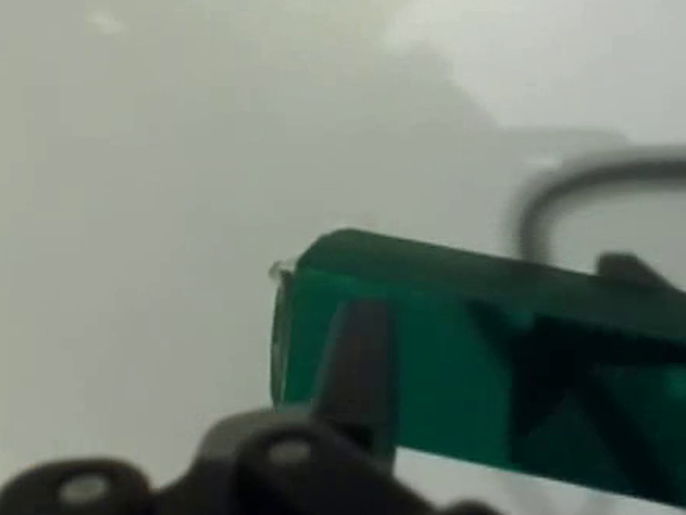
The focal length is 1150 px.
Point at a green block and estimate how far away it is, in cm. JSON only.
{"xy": [650, 391], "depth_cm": 22.7}
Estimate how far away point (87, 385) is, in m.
0.287
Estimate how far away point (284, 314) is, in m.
0.235
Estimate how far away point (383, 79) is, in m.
0.258
